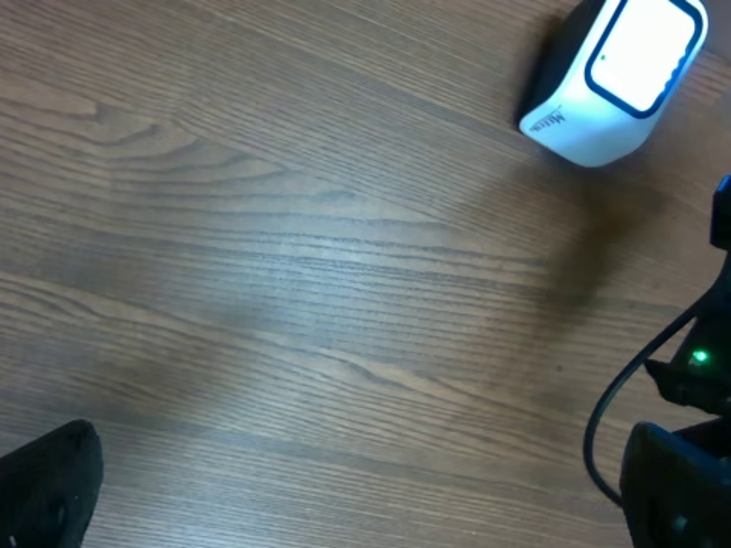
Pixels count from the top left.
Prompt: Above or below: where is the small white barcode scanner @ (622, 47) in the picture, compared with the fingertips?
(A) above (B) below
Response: A

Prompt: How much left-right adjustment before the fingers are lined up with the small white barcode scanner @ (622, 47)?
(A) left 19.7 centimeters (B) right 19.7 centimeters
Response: B

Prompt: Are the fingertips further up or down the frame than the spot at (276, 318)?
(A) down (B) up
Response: A

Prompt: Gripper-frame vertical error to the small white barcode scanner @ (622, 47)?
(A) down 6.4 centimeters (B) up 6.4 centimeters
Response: B

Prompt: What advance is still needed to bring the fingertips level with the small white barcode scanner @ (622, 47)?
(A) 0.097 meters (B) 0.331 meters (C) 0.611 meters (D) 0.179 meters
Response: B

